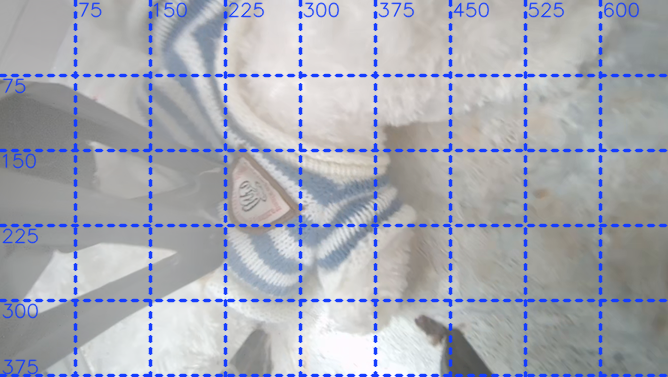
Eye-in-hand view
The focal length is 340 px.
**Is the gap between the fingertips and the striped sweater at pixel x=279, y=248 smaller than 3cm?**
No.

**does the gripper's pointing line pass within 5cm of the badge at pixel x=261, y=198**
Yes.

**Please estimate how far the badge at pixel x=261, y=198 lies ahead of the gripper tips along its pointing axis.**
Around 5.5cm.

